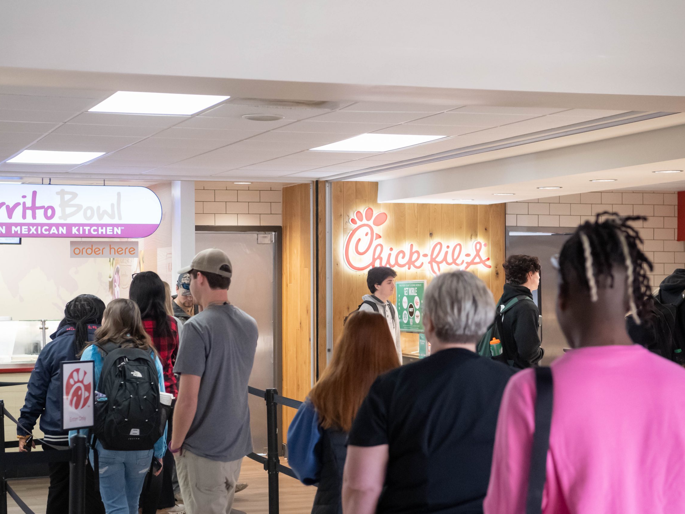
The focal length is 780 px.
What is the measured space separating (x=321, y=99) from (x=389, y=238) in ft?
14.4

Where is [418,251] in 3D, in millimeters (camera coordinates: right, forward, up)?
(797, 8125, 60)

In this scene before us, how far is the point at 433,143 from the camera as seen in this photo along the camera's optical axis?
5623mm

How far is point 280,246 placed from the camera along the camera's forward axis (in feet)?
29.2

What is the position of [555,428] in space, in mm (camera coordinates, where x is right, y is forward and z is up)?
(362, 1326, -292)

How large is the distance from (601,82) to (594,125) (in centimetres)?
123

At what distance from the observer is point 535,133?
519 centimetres

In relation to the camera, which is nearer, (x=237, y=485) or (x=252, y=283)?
(x=237, y=485)

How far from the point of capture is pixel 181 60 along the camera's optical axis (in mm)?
3137

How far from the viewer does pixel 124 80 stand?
318 cm

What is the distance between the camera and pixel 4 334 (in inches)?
268

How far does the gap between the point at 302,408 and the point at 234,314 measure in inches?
43.4

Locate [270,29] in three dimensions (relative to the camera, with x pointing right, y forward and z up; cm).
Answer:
(-30, 322, 95)

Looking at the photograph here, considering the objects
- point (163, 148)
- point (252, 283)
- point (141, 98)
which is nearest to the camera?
point (141, 98)

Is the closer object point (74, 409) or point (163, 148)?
point (74, 409)

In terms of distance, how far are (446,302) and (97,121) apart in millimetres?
3319

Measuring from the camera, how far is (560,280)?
4.80 ft

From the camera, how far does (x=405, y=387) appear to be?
71.1 inches

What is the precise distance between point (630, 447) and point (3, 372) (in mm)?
6259

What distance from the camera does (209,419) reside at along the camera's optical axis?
3.41m

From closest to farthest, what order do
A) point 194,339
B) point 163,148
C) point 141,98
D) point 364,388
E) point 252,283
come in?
1. point 364,388
2. point 194,339
3. point 141,98
4. point 163,148
5. point 252,283

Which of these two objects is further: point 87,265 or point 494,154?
point 87,265

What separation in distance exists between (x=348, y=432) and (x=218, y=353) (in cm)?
117
